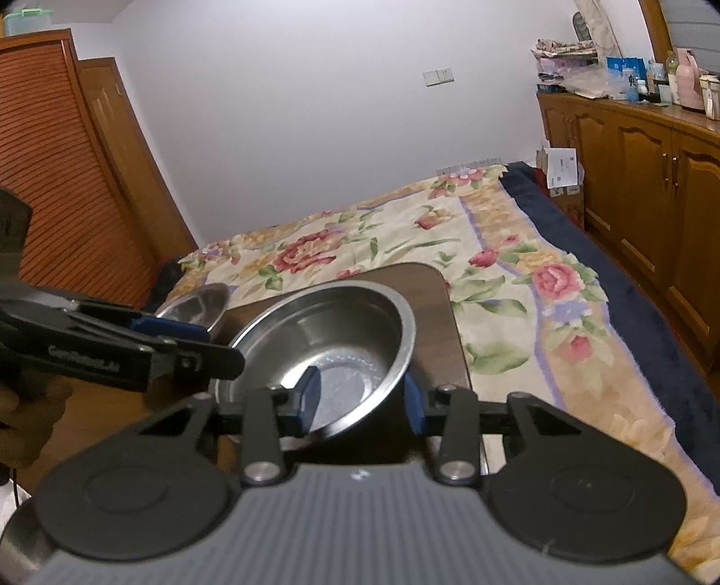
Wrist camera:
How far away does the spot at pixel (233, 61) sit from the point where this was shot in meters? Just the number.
1.57
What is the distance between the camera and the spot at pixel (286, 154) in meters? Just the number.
1.93
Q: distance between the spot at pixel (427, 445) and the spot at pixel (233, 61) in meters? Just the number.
2.24
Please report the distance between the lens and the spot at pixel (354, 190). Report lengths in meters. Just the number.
2.05
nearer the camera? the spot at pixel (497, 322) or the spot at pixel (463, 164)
spot at pixel (497, 322)
